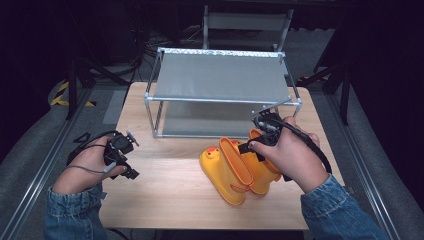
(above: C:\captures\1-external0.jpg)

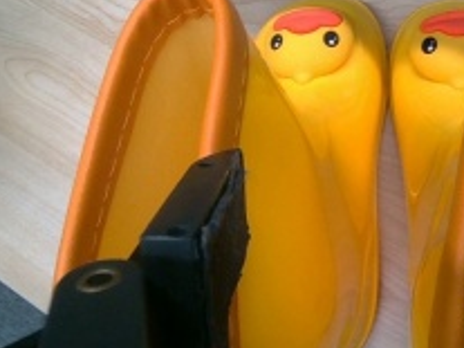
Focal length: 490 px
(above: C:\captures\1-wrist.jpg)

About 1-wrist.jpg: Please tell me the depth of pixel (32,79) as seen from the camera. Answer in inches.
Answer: 14.8 inches
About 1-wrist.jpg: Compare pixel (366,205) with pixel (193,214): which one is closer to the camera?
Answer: pixel (193,214)
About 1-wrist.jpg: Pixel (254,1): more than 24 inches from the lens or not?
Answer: nope
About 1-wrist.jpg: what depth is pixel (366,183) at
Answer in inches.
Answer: 10.1 inches
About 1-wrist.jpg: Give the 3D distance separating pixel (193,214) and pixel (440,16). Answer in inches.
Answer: 8.4 inches
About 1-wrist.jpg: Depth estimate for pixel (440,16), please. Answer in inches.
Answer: 9.3 inches
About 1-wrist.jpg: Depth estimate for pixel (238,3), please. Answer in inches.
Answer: 12.6 inches
